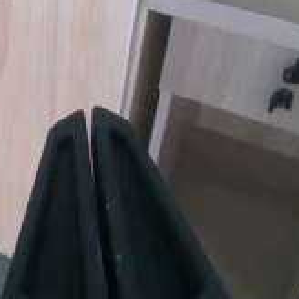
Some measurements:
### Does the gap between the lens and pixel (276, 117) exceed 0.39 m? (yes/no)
Yes.

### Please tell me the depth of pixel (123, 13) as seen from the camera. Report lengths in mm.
609 mm.

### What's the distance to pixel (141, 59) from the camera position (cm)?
66 cm.

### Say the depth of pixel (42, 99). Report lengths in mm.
719 mm.

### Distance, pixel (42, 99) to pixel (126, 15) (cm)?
17 cm.

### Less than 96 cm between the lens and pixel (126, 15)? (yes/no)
Yes.

